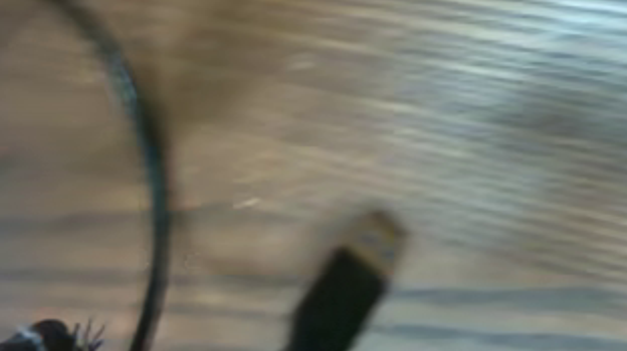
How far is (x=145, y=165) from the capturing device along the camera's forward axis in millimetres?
198

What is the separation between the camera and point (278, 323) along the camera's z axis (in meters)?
0.186

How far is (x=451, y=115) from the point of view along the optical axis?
164 mm

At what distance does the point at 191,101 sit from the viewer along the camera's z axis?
0.191 meters

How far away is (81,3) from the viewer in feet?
0.662

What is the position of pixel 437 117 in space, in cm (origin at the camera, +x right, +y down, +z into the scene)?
(3.2, -1.5, 16.5)

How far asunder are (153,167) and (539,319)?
115 millimetres

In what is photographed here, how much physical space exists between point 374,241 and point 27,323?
4.59 inches

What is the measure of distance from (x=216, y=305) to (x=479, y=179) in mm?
83

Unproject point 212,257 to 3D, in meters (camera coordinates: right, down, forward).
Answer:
(-0.028, 0.023, 0.192)

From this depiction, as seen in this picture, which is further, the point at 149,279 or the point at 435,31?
the point at 149,279

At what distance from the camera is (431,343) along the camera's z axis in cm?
17.1

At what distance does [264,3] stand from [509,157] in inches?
3.11

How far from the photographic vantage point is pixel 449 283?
16.8 centimetres

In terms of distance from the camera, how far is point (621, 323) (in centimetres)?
15.3

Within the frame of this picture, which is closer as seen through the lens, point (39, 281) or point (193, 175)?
point (193, 175)

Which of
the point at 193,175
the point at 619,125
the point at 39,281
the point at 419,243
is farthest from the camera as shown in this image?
the point at 39,281

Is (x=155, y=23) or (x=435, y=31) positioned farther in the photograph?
(x=155, y=23)

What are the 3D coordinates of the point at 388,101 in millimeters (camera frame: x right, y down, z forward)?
(20, -20, 170)

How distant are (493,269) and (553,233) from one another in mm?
18

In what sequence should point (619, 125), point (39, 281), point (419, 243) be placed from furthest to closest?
point (39, 281) → point (419, 243) → point (619, 125)

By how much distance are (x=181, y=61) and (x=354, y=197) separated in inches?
2.53

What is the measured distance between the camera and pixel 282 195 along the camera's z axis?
0.600 feet
